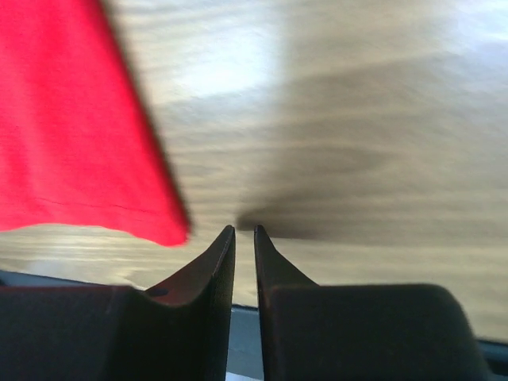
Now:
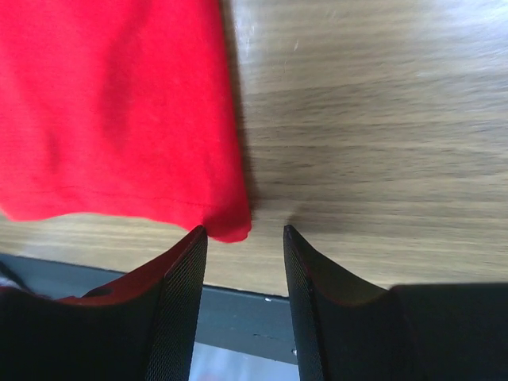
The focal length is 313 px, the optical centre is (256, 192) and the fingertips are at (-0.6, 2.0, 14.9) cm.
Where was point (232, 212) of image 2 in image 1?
[166, 216]
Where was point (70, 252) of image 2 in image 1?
[54, 266]
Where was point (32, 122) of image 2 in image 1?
out of view
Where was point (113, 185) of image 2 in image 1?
[67, 195]
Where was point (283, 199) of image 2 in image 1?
[210, 203]
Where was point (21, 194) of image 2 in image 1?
out of view
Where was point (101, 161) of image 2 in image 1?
[53, 173]
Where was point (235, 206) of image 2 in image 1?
[168, 210]
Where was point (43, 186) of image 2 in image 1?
[10, 199]
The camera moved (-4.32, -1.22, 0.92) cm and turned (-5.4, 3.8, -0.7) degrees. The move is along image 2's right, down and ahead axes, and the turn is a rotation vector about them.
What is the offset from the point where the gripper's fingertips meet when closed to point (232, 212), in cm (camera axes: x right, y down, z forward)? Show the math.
In image 1: (166, 216)
Lens distortion: small
With the camera's turn undone = (166, 216) rotated by (5.4, -3.8, 0.7) degrees = (143, 185)
Disparity in x = 143 - 232 = -89 px
Pixels from centre = 143 - 256 = -113 px
Depth = (focal length * move right - pixels from centre * move ahead) / disparity = (313 * (-4.32) - (-113) * 0.92) / (-89) = (-1352.16 - (-103.96)) / (-89) = -1248.2 / (-89) = 14.0 cm
Right of the camera = (x - centre x) * depth / focal length = (232 - 256) * 14.0 / 313 = -1.1 cm
Down from the camera = (y - centre y) * depth / focal length = (212 - 192) * 14.0 / 313 = 0.9 cm
Offset = (right, down, depth) - fingertips = (-1.1, 0.9, 14.0) - (-0.6, 2.0, 14.9) = (-0.5, -1.1, -0.9) cm
Between the fingers? maybe
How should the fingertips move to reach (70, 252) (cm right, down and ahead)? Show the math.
In image 1: (54, 266)
Lens distortion: small
With the camera's turn undone = (54, 266) rotated by (5.4, -3.8, 0.7) degrees = (26, 235)
Disparity in x = 26 - 70 = -44 px
Pixels from centre = 26 - 256 = -230 px
Depth = (focal length * move right - pixels from centre * move ahead) / disparity = (313 * (-4.32) - (-230) * 0.92) / (-44) = (-1352.16 - (-211.6)) / (-44) = -1140.56 / (-44) = 25.9 cm
Right of the camera: about -15.6 cm
Down from the camera: about 5.0 cm
Offset = (right, down, depth) - fingertips = (-15.6, 5.0, 25.9) - (-0.6, 2.0, 14.9) = (-15.0, 3.0, 11.0) cm
Between the fingers? no
